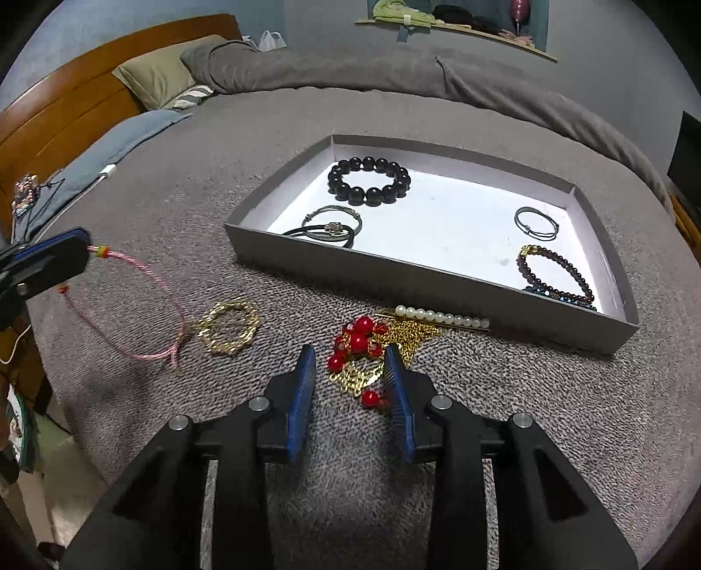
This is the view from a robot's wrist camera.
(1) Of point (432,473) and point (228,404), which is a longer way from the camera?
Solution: Point (228,404)
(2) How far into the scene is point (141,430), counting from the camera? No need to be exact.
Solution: 5 in
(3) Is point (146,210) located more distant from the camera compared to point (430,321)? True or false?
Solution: True
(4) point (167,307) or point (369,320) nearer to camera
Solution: Point (369,320)
